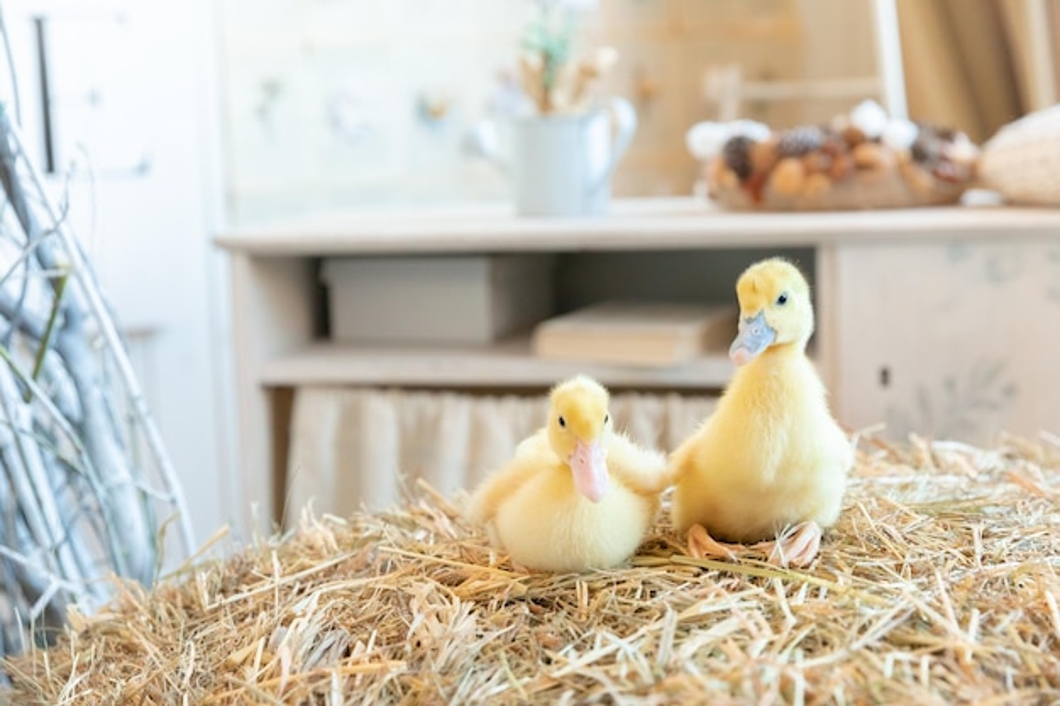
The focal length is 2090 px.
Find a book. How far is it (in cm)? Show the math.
Pixel: (637, 332)
Edges: (534, 339), (735, 327)
Apparent size = √((735 − 534)² + (339 − 327)²) = 201 px
Real size ≈ 27.8 cm
Depth = focal length × real size ÷ apparent size = 2090 × 27.8 ÷ 201 = 289.1 cm
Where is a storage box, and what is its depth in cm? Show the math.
Pixel: (437, 297)
Edges: (329, 302), (551, 292)
Apparent size = √((551 − 329)² + (302 − 292)²) = 222 px
Real size ≈ 32.7 cm
Depth = focal length × real size ÷ apparent size = 2090 × 32.7 ÷ 222 = 307.9 cm
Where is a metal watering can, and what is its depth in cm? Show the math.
Pixel: (559, 158)
Edges: (481, 154), (629, 144)
Apparent size = √((629 − 481)² + (154 − 144)²) = 148 px
Real size ≈ 21.4 cm
Depth = focal length × real size ÷ apparent size = 2090 × 21.4 ÷ 148 = 302.2 cm
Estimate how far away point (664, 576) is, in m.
1.852
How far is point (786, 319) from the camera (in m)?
1.824
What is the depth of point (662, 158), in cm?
373.8
